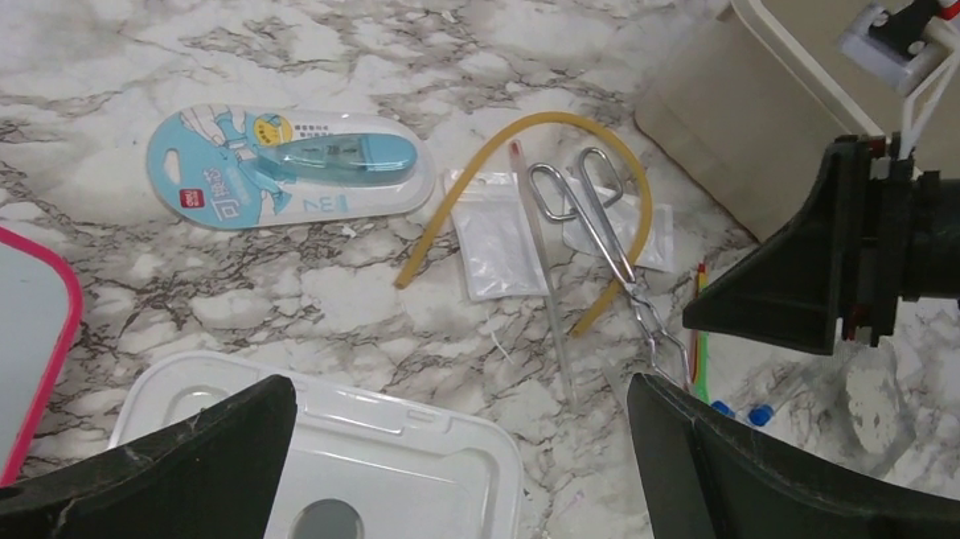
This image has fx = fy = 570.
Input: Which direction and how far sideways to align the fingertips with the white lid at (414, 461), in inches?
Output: 1.4 to the left
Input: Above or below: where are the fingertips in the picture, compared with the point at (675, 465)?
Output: above
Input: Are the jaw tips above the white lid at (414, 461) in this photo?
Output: yes
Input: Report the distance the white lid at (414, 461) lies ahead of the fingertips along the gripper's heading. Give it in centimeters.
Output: 6.1
